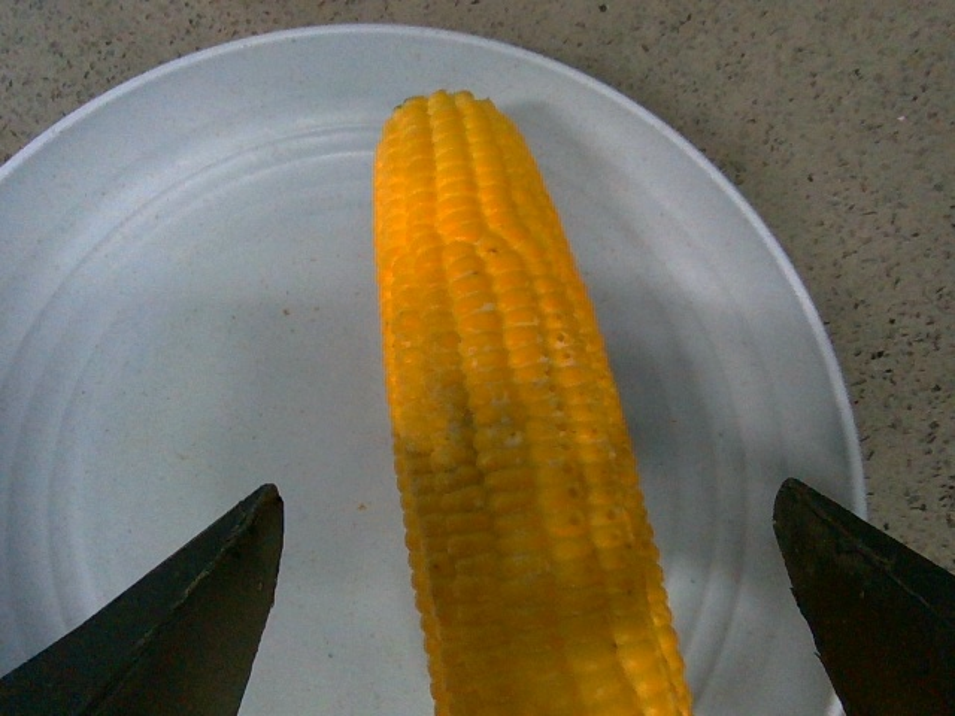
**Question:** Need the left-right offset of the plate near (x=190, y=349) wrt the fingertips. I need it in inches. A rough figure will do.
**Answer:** From here, 3 inches left.

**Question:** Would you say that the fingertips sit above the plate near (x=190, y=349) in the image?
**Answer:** No.

